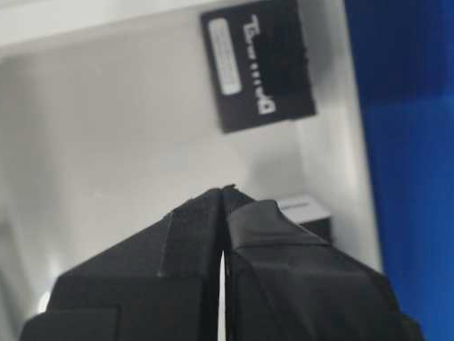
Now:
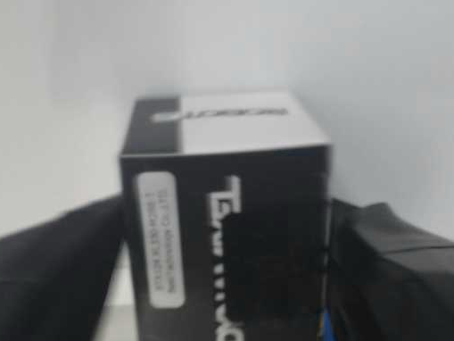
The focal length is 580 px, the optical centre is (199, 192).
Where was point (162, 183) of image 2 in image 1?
moved
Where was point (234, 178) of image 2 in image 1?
moved
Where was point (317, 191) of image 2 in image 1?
moved
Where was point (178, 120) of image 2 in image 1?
out of view
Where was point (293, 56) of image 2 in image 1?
out of view
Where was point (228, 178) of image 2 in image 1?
moved
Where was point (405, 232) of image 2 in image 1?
on the gripper
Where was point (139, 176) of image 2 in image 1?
moved
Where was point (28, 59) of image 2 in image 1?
out of view
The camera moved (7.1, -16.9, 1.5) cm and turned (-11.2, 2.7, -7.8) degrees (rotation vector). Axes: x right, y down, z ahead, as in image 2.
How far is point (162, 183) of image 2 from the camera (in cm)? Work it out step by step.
Same point in image 1: it moved, so can't triangulate
Estimated depth ≈ 12.8 cm
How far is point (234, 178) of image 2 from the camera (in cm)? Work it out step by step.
Same point in image 1: it moved, so can't triangulate
Estimated depth ≈ 12.7 cm
